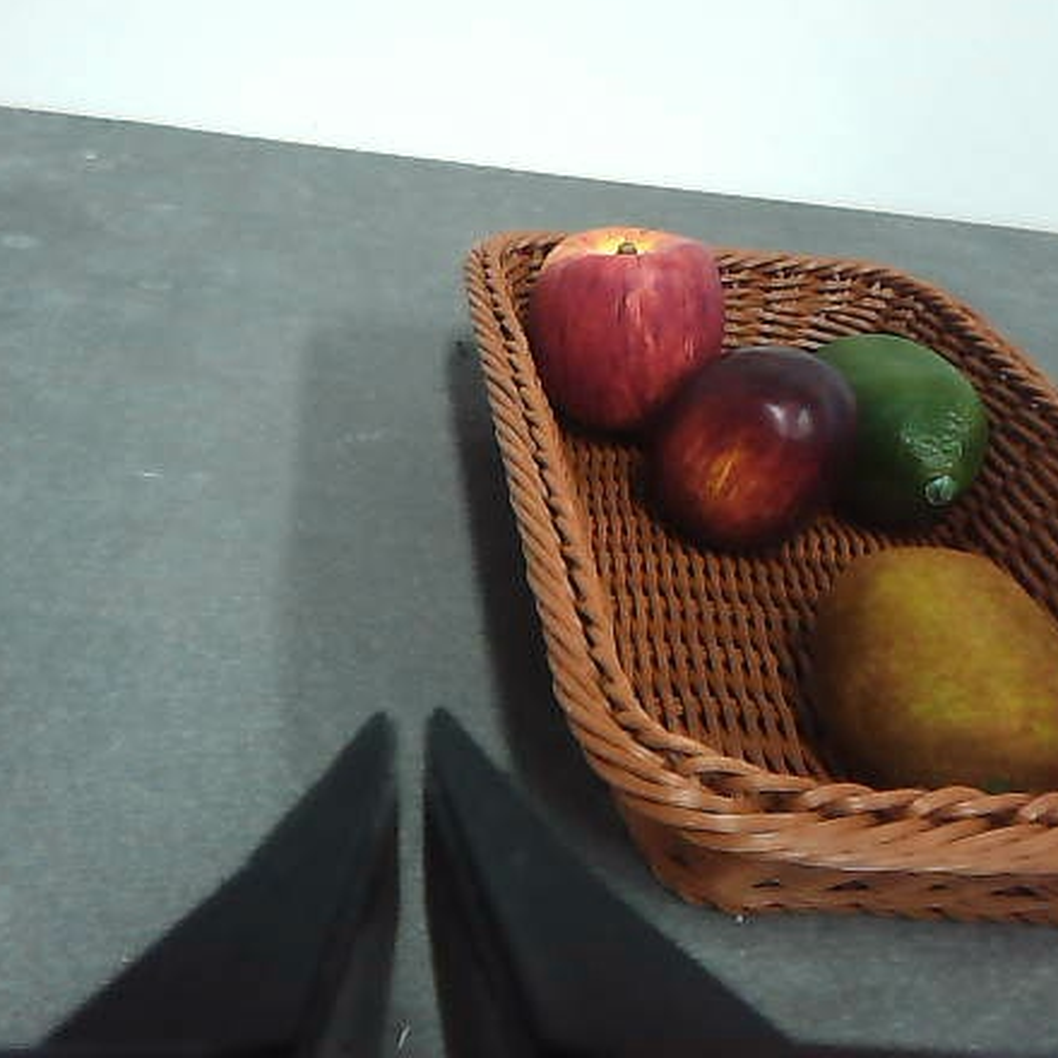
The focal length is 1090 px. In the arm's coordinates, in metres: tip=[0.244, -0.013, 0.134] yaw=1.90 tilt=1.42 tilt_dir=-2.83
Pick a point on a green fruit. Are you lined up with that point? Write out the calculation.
Green fruit: at (905, 424)
Spot straight below the gripper: below the picture
Error right in the picture: about 0.163 m
Error up in the picture: about 0.223 m
Picture right, in the arm's axes = (cos(yaw), sin(yaw)) = (cos(1.90), sin(1.90)) = (-0.323, 0.946)
Picture up, in the arm's axes = (-sin(yaw), cos(yaw)) = (-0.946, -0.323)
Move = error right * picture right + error up * picture up = 0.163 * (-0.323, 0.946) + 0.223 * (-0.946, -0.323) = (-0.264, 0.082) m
Target = tip + move = (0.244, -0.013) + (-0.264, 0.082) = (-0.020, 0.069) m
Length of the move = sqrt((-0.264)^2 + 0.082^2) = 0.276 m
Lined up (within 0.02 m)? 0.276 >= 0.02, so no
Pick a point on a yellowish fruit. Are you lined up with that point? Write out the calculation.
Yellowish fruit: at (946, 669)
Spot straight below the gripper: below the picture
Error right in the picture: about 0.132 m
Error up in the picture: about 0.112 m
Picture right, in the arm's axes = (cos(yaw), sin(yaw)) = (cos(1.90), sin(1.90)) = (-0.323, 0.946)
Picture up, in the arm's axes = (-sin(yaw), cos(yaw)) = (-0.946, -0.323)
Move = error right * picture right + error up * picture up = 0.132 * (-0.323, 0.946) + 0.112 * (-0.946, -0.323) = (-0.149, 0.089) m
Target = tip + move = (0.244, -0.013) + (-0.149, 0.089) = (0.095, 0.076) m
Length of the move = sqrt((-0.149)^2 + 0.089^2) = 0.174 m
Lined up (within 0.02 m)? 0.174 >= 0.02, so no
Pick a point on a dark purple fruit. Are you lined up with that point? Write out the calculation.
Dark purple fruit: at (753, 446)
Spot straight below the gripper: below the picture
Error right in the picture: about 0.106 m
Error up in the picture: about 0.196 m
Picture right, in the arm's axes = (cos(yaw), sin(yaw)) = (cos(1.90), sin(1.90)) = (-0.323, 0.946)
Picture up, in the arm's axes = (-sin(yaw), cos(yaw)) = (-0.946, -0.323)
Move = error right * picture right + error up * picture up = 0.106 * (-0.323, 0.946) + 0.196 * (-0.946, -0.323) = (-0.220, 0.037) m
Target = tip + move = (0.244, -0.013) + (-0.220, 0.037) = (0.024, 0.024) m
Length of the move = sqrt((-0.220)^2 + 0.037^2) = 0.223 m
Lined up (within 0.02 m)? 0.223 >= 0.02, so no
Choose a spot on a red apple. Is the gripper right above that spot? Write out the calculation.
Red apple: at (623, 325)
Spot straight below the gripper: below the picture
Error right in the picture: about 0.075 m
Error up in the picture: about 0.256 m
Picture right, in the arm's axes = (cos(yaw), sin(yaw)) = (cos(1.90), sin(1.90)) = (-0.323, 0.946)
Picture up, in the arm's axes = (-sin(yaw), cos(yaw)) = (-0.946, -0.323)
Move = error right * picture right + error up * picture up = 0.075 * (-0.323, 0.946) + 0.256 * (-0.946, -0.323) = (-0.266, -0.012) m
Target = tip + move = (0.244, -0.013) + (-0.266, -0.012) = (-0.022, -0.025) m
Length of the move = sqrt((-0.266)^2 + (-0.012)^2) = 0.266 m
Lined up (within 0.02 m)? 0.266 >= 0.02, so no
